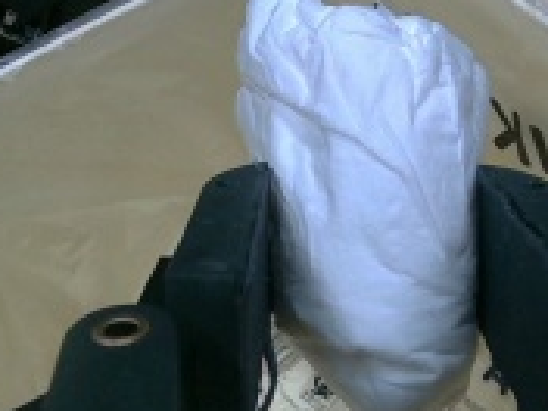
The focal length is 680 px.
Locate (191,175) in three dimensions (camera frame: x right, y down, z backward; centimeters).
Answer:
(-2.6, -1.0, -21.6)

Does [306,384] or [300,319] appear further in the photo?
[306,384]

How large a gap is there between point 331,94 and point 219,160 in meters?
0.124

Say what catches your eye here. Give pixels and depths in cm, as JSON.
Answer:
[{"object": "crumpled white paper wad", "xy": [362, 188], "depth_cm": 9.3}]

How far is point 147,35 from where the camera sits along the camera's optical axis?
0.584 feet

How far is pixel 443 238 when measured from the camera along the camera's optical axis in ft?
0.303

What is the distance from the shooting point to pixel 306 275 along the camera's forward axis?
9.5cm

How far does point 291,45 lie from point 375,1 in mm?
97

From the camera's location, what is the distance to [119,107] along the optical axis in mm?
188

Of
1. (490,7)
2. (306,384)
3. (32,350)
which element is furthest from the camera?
(306,384)

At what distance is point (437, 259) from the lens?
9.2cm

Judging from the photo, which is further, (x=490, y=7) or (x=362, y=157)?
(x=490, y=7)

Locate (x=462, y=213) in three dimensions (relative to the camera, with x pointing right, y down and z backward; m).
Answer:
(0.027, 0.001, -0.094)

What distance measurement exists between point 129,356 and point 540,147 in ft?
0.428

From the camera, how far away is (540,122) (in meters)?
0.160

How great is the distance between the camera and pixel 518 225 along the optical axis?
3.23 inches

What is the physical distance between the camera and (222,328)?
74 millimetres
